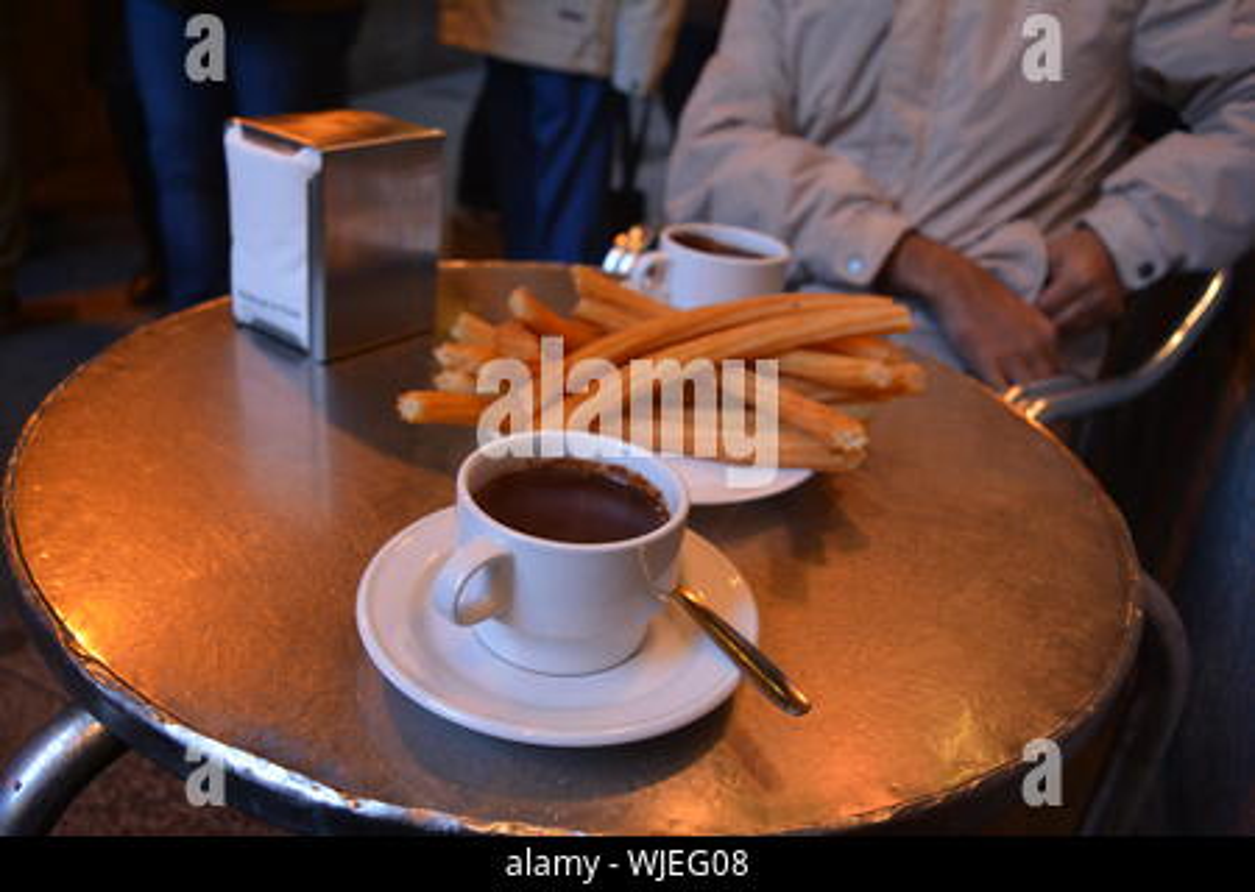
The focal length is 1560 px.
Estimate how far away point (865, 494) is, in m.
0.777
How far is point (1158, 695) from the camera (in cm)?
88.2
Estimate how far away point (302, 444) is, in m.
0.773
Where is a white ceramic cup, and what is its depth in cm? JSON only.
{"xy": [559, 575], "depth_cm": 59.4}
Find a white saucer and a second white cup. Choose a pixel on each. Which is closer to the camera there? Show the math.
White saucer: at (534, 695), depth ≈ 60.7 cm
Second white cup: at (712, 266), depth ≈ 86.5 cm
Compare the depths: 60.7 < 86.5
Closer to the camera: white saucer
